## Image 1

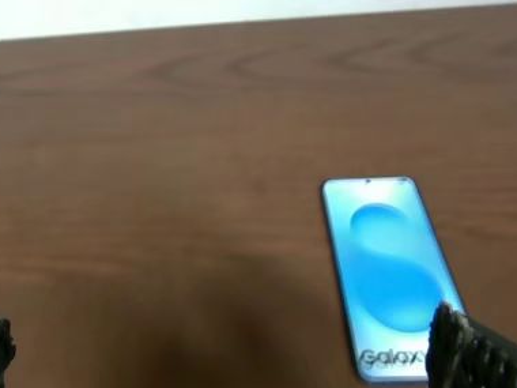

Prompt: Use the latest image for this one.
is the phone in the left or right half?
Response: Right.

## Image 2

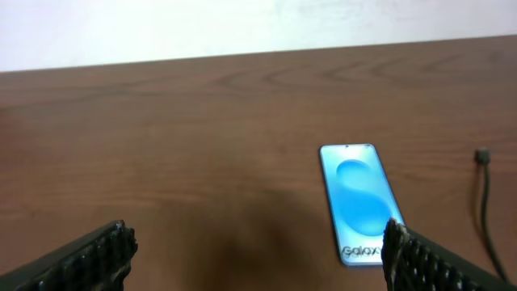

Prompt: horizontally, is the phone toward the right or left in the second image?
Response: Right.

